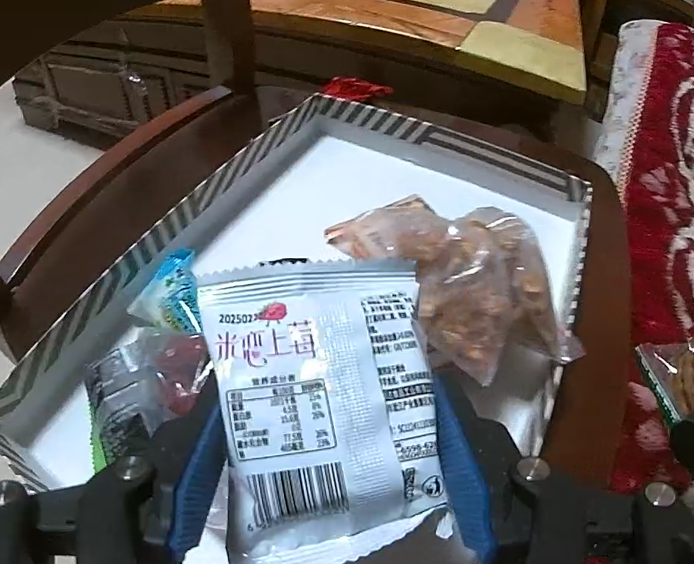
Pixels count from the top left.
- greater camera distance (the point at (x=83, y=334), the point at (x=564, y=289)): The point at (x=564, y=289)
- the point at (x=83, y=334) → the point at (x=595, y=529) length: 23 cm
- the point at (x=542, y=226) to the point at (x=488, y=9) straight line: 50 cm
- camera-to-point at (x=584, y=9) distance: 109 cm
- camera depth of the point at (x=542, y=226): 30 cm
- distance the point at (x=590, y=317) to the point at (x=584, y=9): 135 cm
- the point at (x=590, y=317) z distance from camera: 25 cm
